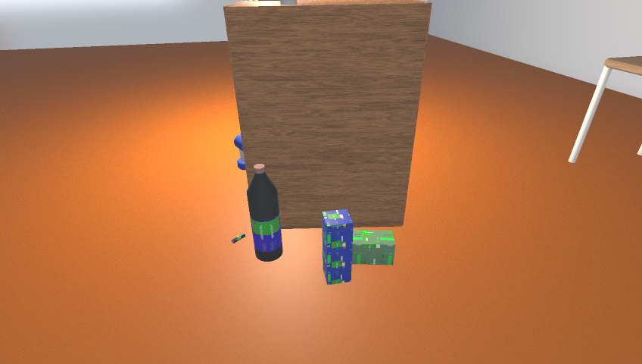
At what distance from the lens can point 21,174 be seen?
159.6cm

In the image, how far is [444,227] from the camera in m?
1.22

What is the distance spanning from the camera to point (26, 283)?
3.341 feet

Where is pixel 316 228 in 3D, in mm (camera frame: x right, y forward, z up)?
(-17, 1221, -163)

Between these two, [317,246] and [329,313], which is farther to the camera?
[317,246]

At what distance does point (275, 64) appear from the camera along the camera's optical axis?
942 mm

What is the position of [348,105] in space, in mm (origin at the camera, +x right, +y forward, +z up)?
(80, 1003, 219)

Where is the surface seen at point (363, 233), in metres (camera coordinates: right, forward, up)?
(0.131, 1.069, -0.157)

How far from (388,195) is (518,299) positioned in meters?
0.47

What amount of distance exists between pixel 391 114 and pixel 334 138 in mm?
183

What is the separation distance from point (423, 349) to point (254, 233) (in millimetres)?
547

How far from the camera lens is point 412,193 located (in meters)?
1.41

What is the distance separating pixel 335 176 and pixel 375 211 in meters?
0.20

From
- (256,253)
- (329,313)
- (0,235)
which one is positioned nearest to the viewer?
(329,313)

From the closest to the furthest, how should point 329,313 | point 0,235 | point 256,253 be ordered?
1. point 329,313
2. point 256,253
3. point 0,235

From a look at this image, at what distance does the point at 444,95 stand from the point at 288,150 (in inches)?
74.57

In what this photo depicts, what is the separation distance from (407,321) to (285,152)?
587 millimetres

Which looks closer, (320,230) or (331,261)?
(331,261)

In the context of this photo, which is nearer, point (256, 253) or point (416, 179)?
point (256, 253)

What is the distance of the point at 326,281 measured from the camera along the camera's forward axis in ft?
3.28

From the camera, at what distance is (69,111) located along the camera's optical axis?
236.6 centimetres

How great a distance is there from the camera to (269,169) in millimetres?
1102

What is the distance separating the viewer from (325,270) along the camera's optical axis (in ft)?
3.25
